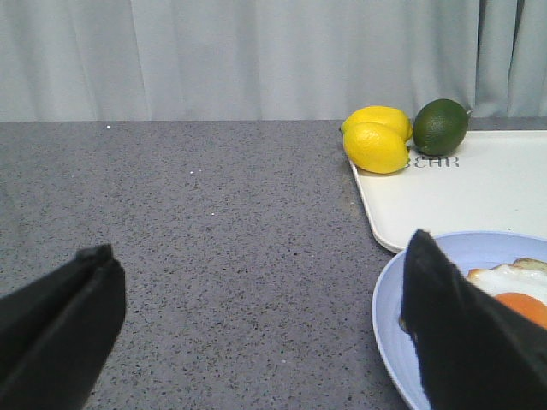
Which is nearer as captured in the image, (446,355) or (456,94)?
(446,355)

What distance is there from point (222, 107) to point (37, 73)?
293mm

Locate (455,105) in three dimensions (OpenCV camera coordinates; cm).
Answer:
(23.7, -12.9, 54.3)

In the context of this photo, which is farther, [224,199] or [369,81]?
[369,81]

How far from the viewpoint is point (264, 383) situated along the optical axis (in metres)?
0.285

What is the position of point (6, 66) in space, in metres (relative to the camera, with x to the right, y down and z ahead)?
(-0.417, -0.217, 0.652)

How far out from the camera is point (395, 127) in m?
0.521

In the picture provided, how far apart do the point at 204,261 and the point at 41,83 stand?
0.478 meters

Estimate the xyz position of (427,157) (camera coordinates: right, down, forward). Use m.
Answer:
(0.206, -0.064, 0.561)

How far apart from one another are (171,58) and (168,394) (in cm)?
50.4

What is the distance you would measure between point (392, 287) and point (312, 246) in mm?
99

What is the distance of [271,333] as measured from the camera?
1.051 feet

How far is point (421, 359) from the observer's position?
0.099m

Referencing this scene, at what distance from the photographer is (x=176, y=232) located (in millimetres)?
431

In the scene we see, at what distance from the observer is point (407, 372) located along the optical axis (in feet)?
0.927

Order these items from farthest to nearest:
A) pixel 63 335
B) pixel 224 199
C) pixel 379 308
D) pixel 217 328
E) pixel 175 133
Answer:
pixel 175 133
pixel 224 199
pixel 217 328
pixel 379 308
pixel 63 335

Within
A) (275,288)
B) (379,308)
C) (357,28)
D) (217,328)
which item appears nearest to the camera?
(379,308)

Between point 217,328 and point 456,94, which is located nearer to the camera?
point 217,328

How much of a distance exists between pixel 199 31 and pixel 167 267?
1.276ft

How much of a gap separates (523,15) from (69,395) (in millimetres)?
723

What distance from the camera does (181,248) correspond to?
1.338 ft

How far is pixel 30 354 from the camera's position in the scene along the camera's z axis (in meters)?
0.069

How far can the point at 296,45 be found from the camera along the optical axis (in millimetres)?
632
